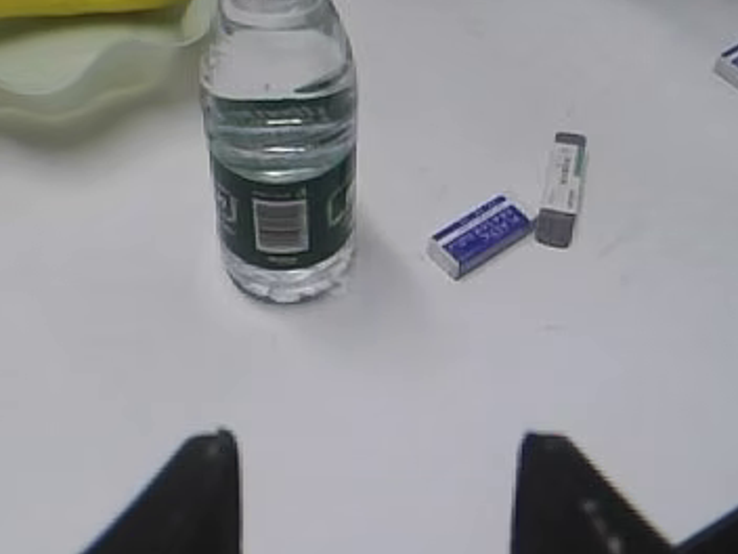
Question: Out of the erasers @ 483,236 and the bottle @ 277,122, which one is the farther away? Return JSON.
Answer: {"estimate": "erasers"}

Question: Tell me how far into the scene the surface at 273,97 sits, measured from the camera. [centimeters] Return JSON.
Answer: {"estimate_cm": 35.5}

Question: The surface at 508,372 — depth? [centimeters] Return JSON.
Answer: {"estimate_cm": 42.3}

Question: Compare the surface at 242,135 with the surface at 558,206: which one is closer to the camera? Return JSON.
Answer: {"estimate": "surface at 242,135"}

Question: Where along the depth axis is the surface at 638,93, counting from the camera? [centimeters] Return JSON.
Answer: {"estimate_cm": 53.0}

Question: Is the surface at 36,416 more distant from the camera than 75 centimetres? Return JSON.
Answer: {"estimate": false}

Question: distance the bottle @ 277,122 and the surface at 242,135
[centimeters] Return JSON.
Answer: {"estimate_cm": 1.4}

